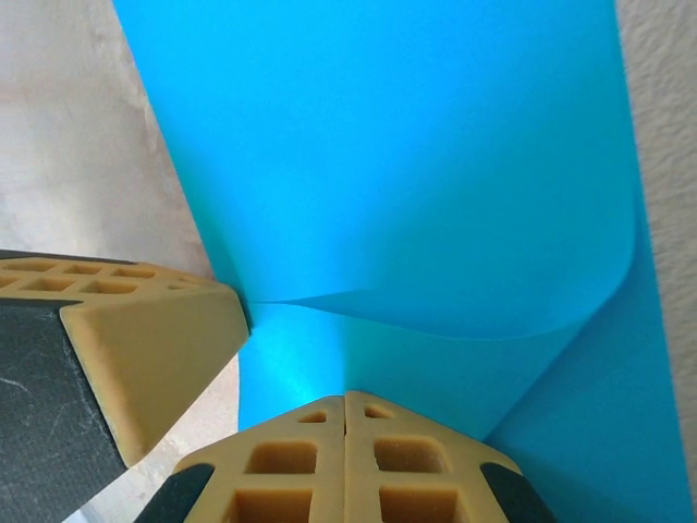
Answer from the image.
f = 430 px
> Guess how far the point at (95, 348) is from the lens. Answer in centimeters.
Somewhere near 7.9cm.
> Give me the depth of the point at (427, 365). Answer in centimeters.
I'd say 7.5cm.
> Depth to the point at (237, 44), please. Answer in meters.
Roughly 0.082m from the viewpoint.
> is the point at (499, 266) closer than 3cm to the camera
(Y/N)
N
